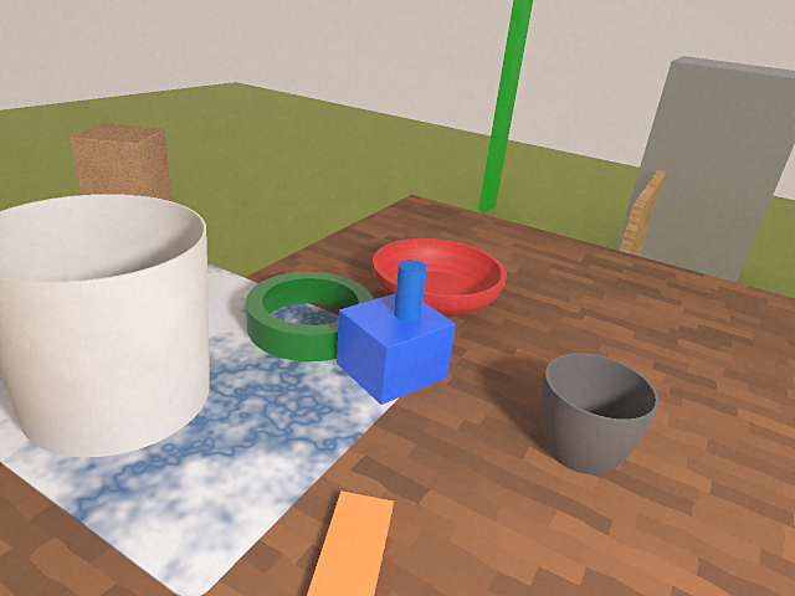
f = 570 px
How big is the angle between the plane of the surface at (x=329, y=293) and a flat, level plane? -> 90°.
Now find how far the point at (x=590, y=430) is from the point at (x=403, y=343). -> 125 millimeters.
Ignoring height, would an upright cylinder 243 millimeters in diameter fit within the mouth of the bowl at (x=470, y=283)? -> No.
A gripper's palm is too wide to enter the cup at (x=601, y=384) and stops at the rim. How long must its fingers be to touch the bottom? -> 42 millimeters.
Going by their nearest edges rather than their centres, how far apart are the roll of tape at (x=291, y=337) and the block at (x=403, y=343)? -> 5 millimeters.
